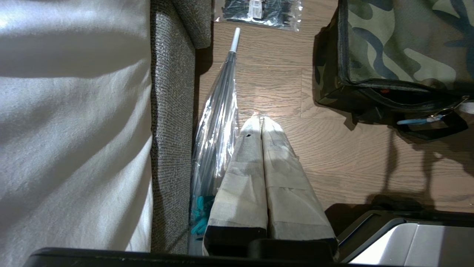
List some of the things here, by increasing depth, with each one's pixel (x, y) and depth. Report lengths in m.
- white blanket: [75, 134]; 0.158 m
- gray fabric sofa: [179, 27]; 0.368 m
- camouflage bag: [406, 65]; 0.446 m
- clear plastic umbrella: [217, 134]; 0.583 m

